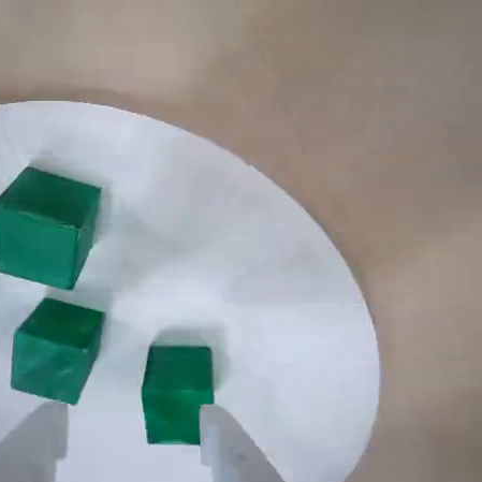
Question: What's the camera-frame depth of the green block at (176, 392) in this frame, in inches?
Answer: about 5.3 inches

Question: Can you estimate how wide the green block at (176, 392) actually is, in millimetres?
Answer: about 17 millimetres

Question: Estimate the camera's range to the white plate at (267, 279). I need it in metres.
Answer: about 0.136 metres

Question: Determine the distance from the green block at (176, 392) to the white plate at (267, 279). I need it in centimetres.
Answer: about 3.4 centimetres

